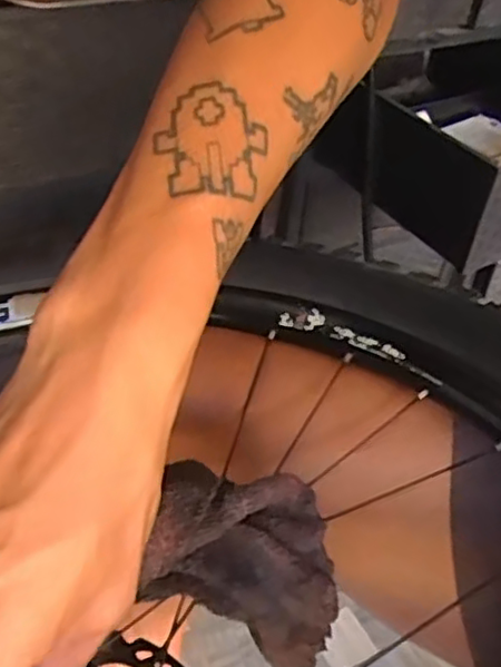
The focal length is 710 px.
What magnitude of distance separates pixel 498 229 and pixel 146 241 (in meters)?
0.56

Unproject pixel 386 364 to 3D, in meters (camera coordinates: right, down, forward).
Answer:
(0.084, 0.019, 0.441)

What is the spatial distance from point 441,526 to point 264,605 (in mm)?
151

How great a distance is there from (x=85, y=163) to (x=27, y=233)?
0.615 ft

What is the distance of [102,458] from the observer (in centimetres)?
21.9

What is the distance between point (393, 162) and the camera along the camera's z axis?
2.660 feet

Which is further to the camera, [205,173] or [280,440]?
[280,440]

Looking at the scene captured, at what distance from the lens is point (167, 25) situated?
0.48 meters

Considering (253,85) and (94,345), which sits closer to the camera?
(94,345)

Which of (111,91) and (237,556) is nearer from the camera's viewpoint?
(237,556)

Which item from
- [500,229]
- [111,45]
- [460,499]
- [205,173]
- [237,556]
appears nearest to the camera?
[205,173]

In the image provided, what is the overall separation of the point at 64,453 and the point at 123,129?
1.185ft

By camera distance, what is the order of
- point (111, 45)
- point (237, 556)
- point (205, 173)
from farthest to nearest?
1. point (111, 45)
2. point (237, 556)
3. point (205, 173)

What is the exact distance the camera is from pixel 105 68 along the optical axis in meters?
0.48

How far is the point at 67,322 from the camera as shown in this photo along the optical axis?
235mm

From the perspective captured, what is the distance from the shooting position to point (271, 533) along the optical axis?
0.33m

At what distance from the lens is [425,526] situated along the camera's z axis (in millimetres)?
431

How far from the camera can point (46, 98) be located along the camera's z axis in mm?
478

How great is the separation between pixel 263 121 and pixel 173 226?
5.6cm

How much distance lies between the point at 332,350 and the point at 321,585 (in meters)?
0.17

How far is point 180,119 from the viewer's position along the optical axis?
26.2cm

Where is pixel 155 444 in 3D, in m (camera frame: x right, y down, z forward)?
(-0.031, 0.036, 0.232)

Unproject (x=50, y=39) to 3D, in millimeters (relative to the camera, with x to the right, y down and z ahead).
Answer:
(-129, -189, 450)
